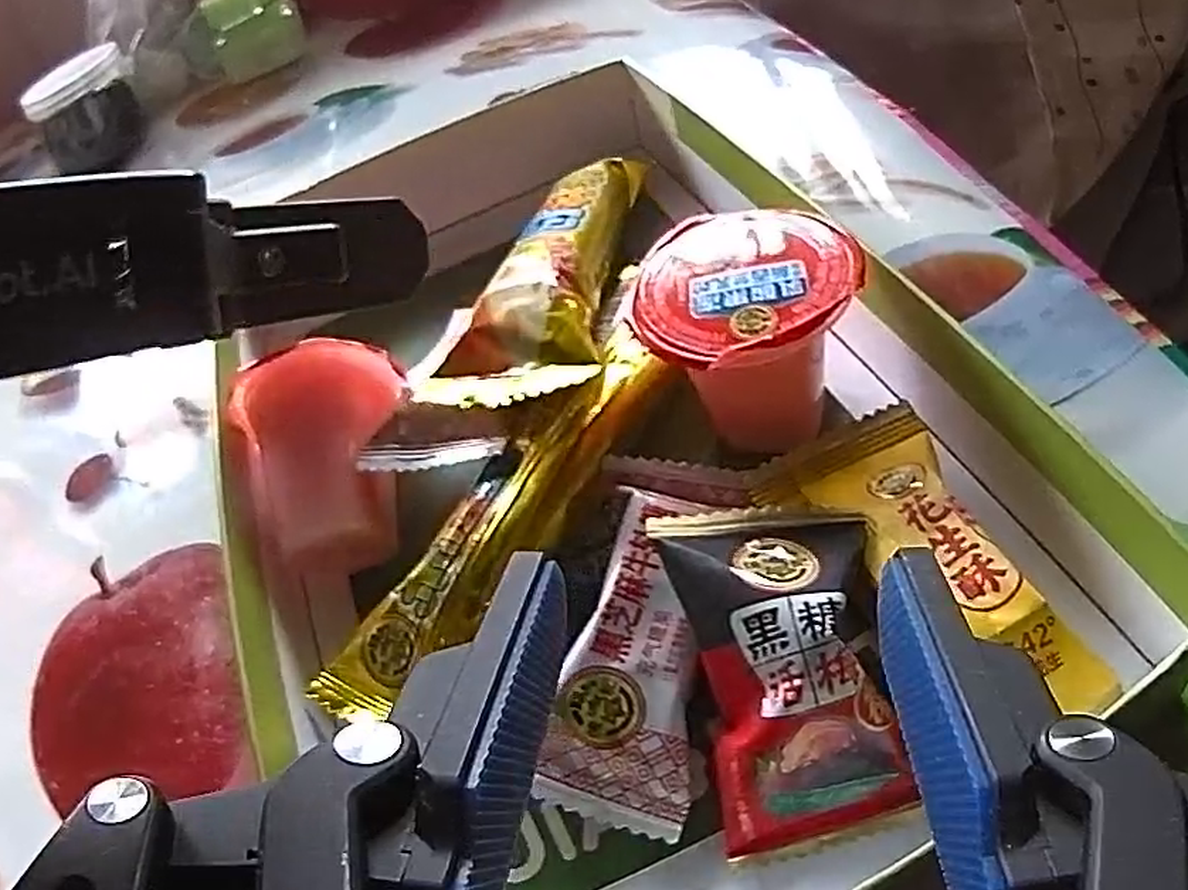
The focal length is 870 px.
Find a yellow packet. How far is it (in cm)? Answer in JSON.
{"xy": [878, 466], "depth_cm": 17.0}
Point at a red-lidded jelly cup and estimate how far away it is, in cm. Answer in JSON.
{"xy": [736, 299], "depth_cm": 16.7}
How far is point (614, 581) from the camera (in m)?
0.150
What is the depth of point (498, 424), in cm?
17.7
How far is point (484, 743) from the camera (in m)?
0.080
